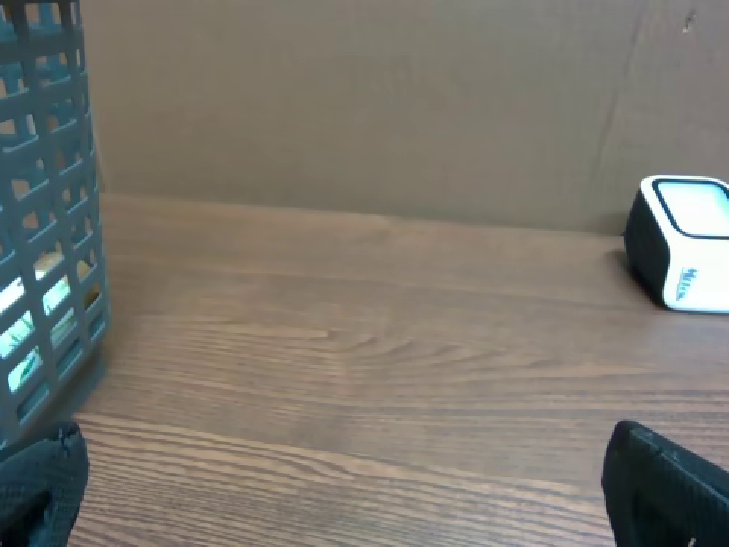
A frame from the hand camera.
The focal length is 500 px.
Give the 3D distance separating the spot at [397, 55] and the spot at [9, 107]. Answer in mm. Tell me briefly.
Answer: That's roughly 425 millimetres.
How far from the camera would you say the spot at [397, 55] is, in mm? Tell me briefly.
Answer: 549 millimetres from the camera.
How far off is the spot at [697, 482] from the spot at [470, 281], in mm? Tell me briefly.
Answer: My estimate is 421 millimetres.
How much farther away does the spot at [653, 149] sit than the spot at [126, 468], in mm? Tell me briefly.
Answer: The spot at [653, 149] is farther by 271 millimetres.
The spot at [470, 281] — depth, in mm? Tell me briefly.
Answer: About 488 millimetres.
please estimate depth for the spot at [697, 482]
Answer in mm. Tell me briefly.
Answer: Close to 71 millimetres.
